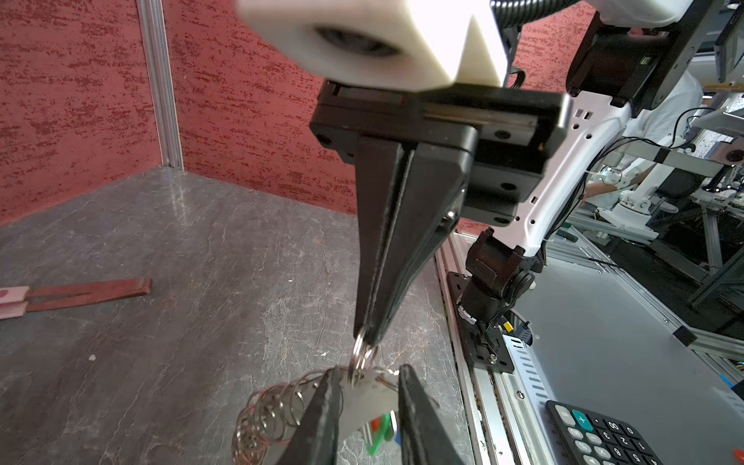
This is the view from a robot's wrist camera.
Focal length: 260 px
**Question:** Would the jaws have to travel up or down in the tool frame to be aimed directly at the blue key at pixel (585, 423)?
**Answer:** down

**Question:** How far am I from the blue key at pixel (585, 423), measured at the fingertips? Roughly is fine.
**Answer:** 0.39 metres

